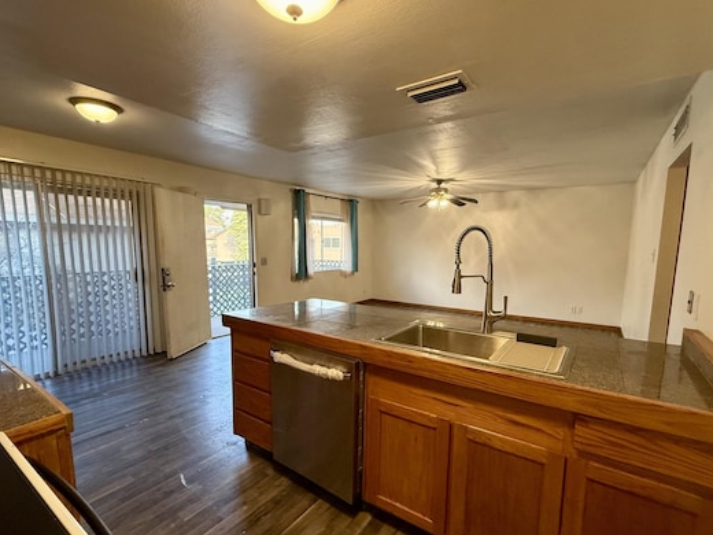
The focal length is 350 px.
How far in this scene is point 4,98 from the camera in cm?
250

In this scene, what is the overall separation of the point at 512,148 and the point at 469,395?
2793mm

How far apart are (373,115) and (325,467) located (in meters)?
1.88

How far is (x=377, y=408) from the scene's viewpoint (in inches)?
62.3

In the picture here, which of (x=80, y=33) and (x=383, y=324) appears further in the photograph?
(x=383, y=324)

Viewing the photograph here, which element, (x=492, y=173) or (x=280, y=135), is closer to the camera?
(x=280, y=135)

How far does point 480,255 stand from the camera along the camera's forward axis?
6089 millimetres

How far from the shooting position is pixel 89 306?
11.6ft

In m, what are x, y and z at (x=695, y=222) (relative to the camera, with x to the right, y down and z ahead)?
(1.57, -0.20, 1.60)

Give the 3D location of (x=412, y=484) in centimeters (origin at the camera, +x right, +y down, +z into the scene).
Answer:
(25, 97, 150)

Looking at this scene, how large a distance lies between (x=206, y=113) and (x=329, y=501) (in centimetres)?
217

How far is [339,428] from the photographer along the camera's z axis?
167 cm

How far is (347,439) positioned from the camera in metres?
1.65

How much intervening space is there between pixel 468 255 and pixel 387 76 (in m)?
5.10

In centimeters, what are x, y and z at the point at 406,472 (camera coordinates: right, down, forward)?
(23, 92, 152)

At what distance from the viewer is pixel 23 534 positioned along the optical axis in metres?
0.55

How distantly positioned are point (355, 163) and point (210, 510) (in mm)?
3500

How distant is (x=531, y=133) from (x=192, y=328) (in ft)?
13.5

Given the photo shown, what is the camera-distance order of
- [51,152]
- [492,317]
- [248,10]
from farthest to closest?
[51,152] > [492,317] > [248,10]

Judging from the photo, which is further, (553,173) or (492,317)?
(553,173)

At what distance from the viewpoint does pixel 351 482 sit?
5.41ft

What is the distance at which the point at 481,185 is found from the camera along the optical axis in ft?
17.4

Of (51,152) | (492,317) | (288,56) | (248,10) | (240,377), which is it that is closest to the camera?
(248,10)
